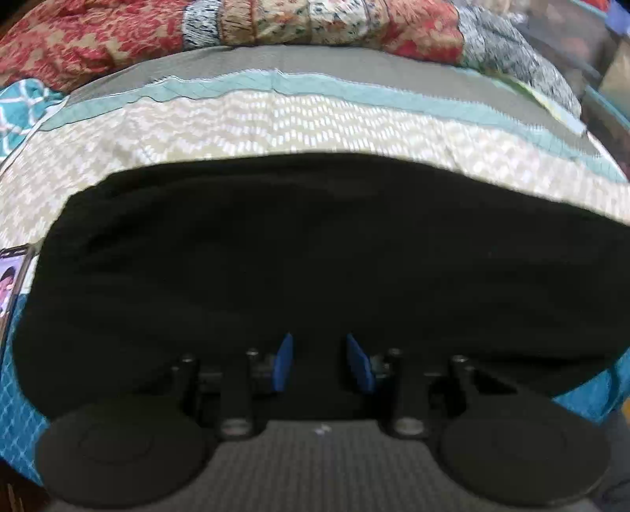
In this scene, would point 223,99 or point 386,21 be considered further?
point 386,21

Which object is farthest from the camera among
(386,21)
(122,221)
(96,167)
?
(386,21)

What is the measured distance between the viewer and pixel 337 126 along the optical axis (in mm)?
307

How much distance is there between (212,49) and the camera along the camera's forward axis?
17.09 inches

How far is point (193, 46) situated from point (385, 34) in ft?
1.35

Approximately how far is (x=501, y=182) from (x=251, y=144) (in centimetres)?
27.9

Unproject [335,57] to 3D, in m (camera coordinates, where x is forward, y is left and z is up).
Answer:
(0.461, -0.026, 0.414)

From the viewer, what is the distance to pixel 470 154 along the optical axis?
0.32 meters

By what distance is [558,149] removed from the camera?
396mm

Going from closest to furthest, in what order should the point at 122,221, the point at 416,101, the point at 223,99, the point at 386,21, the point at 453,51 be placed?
the point at 122,221 → the point at 223,99 → the point at 416,101 → the point at 386,21 → the point at 453,51

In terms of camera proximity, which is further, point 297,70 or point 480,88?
point 480,88

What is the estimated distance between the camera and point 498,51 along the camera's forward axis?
51.4cm

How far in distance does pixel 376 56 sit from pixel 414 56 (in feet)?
0.38

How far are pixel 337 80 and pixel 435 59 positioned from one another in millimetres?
349

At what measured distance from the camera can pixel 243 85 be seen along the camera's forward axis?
35.3 cm

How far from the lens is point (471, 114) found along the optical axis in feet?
1.29

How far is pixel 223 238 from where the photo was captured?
0.15 m

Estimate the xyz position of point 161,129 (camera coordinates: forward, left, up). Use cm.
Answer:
(26.7, 18.1, 15.9)

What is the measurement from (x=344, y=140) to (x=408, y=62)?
0.42m

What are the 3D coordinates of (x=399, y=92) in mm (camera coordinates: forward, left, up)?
(406, -126, 291)

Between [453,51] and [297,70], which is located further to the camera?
[453,51]

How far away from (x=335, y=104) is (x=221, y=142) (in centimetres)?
17.4

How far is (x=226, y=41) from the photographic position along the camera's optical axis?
44.2 cm
